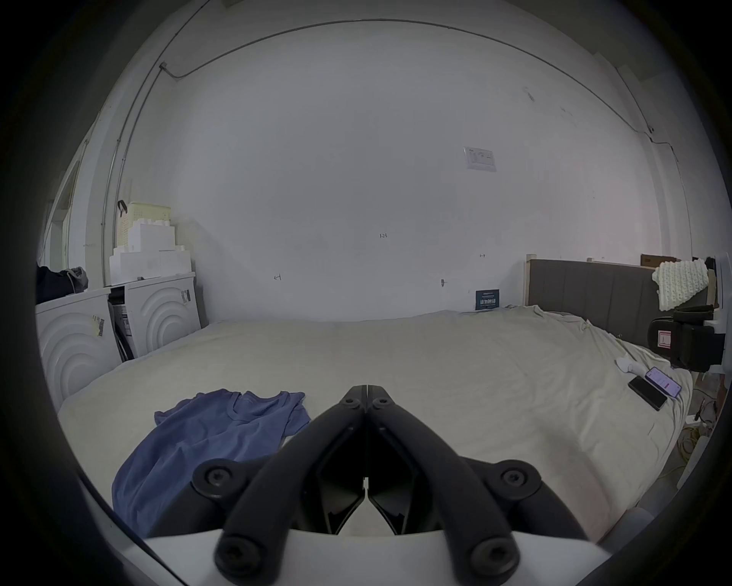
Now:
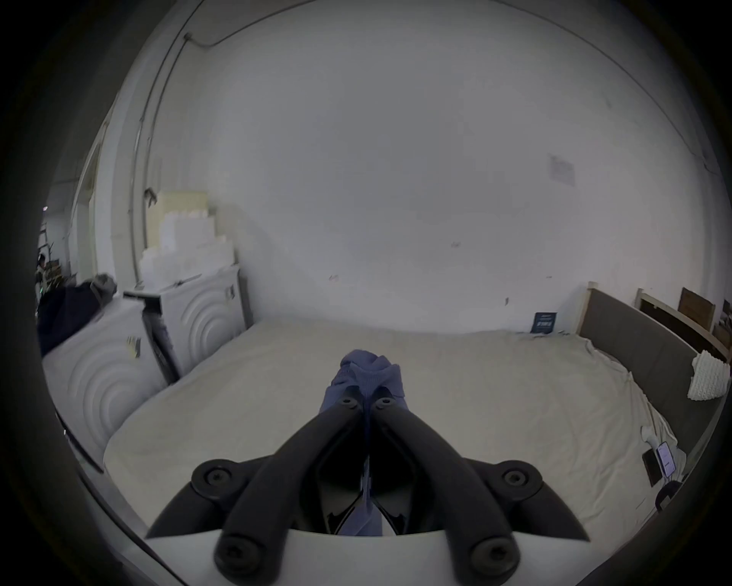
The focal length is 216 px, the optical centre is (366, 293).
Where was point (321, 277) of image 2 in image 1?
[267, 278]
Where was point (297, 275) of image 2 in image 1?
[246, 278]
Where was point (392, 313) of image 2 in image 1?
[333, 305]
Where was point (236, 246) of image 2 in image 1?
[193, 257]
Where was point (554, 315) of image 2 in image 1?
[496, 292]
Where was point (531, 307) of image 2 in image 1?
[469, 286]
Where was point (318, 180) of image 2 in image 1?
[263, 192]
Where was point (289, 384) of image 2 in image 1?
[228, 358]
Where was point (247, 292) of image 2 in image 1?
[203, 300]
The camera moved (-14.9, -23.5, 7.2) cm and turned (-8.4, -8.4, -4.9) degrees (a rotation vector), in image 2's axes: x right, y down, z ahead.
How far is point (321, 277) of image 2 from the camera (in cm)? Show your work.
In image 1: (267, 278)
Lens distortion: too large to triangulate
Depth ≈ 121.7 cm
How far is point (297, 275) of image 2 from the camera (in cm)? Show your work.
In image 1: (246, 278)
Lens distortion: too large to triangulate
Depth ≈ 124.2 cm
